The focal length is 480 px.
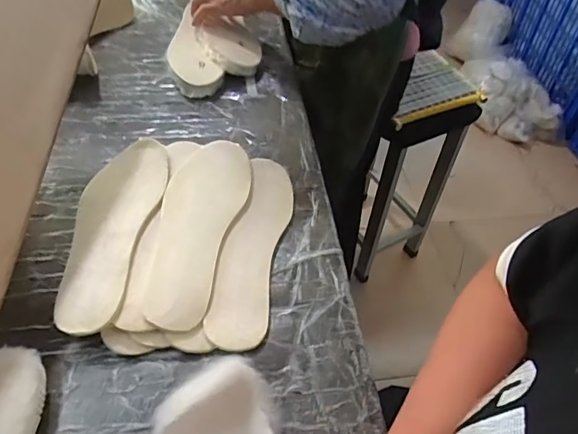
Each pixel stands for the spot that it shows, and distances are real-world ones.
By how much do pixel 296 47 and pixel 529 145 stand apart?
4.749 feet

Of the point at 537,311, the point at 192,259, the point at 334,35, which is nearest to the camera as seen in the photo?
the point at 537,311

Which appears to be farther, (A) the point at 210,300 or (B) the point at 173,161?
(B) the point at 173,161

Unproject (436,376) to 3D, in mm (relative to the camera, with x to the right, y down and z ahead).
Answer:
(107, 115, 344)

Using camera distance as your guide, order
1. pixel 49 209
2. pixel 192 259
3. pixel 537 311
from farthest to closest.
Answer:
pixel 49 209 > pixel 192 259 > pixel 537 311

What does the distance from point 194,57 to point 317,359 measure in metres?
0.494

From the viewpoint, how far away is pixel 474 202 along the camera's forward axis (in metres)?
1.942

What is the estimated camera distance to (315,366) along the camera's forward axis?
0.438 m

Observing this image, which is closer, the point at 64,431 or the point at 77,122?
the point at 64,431

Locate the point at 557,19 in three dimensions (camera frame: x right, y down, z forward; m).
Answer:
(1.055, -0.775, 1.873)

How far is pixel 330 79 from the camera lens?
0.764 m

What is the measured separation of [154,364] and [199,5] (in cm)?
55.1

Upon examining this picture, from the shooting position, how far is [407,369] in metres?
1.460

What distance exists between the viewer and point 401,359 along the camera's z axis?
1.461 metres

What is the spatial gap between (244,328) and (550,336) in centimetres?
26.1

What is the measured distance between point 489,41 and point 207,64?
73.81 inches

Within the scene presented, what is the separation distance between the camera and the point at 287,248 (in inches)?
20.85

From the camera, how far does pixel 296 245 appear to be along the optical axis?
53.1 centimetres

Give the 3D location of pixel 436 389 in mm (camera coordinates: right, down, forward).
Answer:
(104, 121, 335)

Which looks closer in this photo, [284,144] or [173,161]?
[173,161]

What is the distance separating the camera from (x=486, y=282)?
15.44 inches

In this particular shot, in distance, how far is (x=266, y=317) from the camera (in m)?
0.465

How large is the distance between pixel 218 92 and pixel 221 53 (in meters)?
0.063
